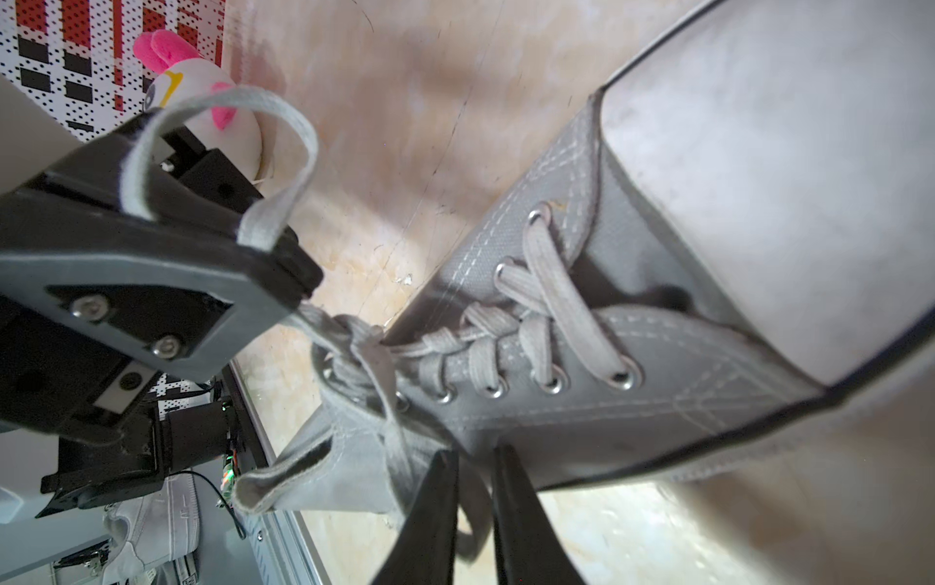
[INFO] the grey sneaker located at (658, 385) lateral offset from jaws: 0.04 m right
